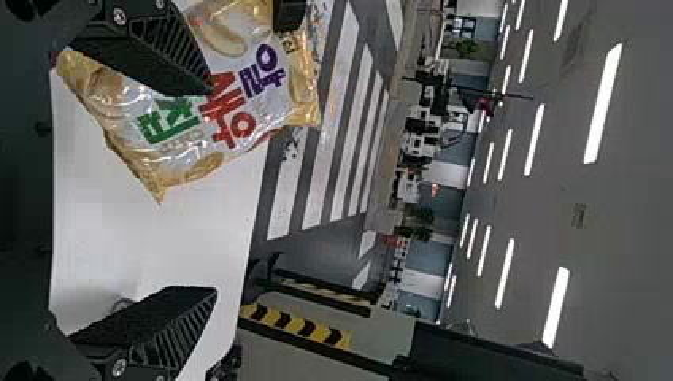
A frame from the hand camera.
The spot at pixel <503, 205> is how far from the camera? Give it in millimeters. 7313 millimeters.
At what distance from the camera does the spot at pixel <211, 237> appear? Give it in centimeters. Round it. 62 centimeters.
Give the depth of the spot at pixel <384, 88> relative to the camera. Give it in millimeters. 5960 millimeters.
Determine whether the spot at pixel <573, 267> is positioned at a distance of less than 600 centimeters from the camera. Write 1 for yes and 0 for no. 1
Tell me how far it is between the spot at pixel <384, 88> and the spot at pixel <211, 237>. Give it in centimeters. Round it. 573 centimeters.
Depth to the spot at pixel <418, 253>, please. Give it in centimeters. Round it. 1446 centimeters.
